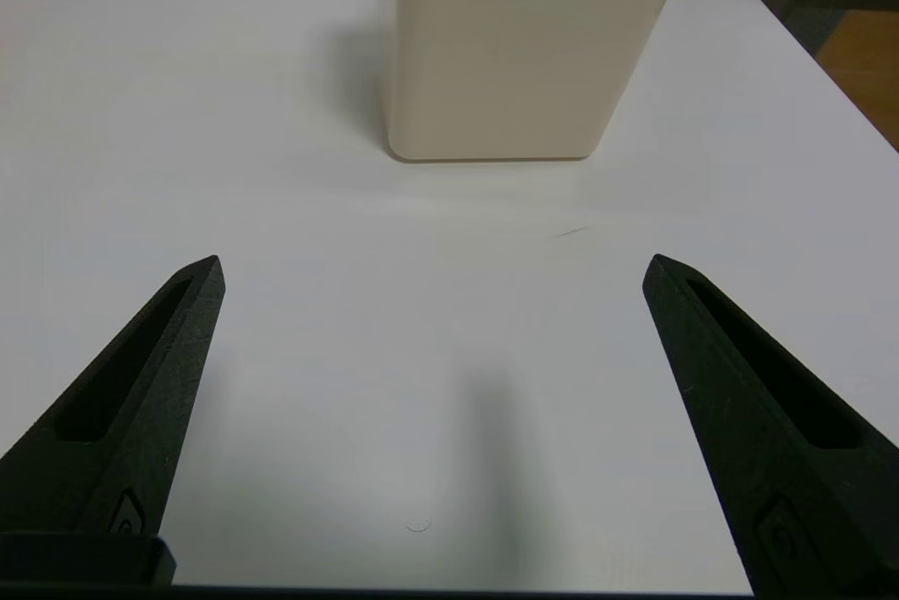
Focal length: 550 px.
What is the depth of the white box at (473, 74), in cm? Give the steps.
Actual size ≈ 10.8 cm
Edges: (388, 74), (631, 74)
Size in the image = 631 − 388 = 243 px
Depth = focal length × actual size ÷ size in the image = 550 × 10.8 ÷ 243 = 24.4 cm
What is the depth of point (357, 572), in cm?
16.3
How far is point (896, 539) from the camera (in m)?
0.061
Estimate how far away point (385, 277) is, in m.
0.232
